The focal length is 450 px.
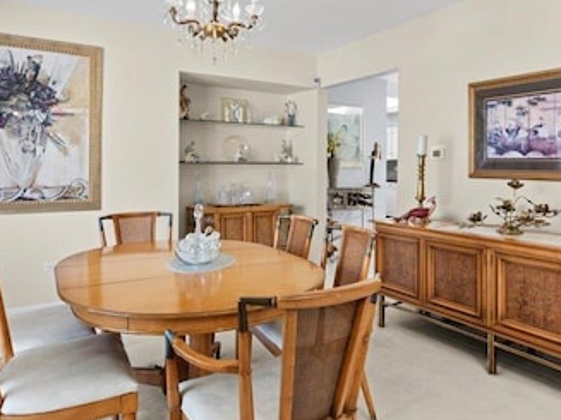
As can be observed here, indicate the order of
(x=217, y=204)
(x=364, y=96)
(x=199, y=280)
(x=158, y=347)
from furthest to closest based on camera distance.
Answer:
(x=364, y=96) → (x=217, y=204) → (x=158, y=347) → (x=199, y=280)

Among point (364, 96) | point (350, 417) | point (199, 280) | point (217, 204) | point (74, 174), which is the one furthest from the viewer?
point (364, 96)

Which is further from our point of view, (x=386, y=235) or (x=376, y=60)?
(x=376, y=60)

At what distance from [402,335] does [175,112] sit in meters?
2.93

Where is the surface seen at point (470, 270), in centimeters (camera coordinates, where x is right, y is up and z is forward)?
(127, -39, 302)

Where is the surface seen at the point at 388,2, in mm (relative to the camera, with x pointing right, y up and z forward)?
(904, 1734, 3617)

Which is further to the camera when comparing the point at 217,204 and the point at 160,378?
the point at 217,204

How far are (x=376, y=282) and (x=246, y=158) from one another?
421 cm

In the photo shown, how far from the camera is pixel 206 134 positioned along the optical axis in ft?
17.4

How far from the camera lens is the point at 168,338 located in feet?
5.61

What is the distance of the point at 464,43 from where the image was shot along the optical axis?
3547 millimetres

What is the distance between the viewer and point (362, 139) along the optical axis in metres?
7.08

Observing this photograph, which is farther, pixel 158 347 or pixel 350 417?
pixel 158 347

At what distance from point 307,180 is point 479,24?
281 centimetres

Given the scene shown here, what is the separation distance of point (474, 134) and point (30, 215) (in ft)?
12.4

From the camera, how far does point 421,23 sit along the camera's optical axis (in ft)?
12.9

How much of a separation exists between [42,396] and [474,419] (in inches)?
79.8

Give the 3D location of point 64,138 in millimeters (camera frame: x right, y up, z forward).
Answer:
(-1902, 653, 4034)

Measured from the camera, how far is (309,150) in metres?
5.67

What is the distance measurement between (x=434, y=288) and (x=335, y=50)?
10.0ft

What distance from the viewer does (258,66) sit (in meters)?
4.96

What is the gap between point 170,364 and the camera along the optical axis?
5.98 ft

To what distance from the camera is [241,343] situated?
1.35 meters
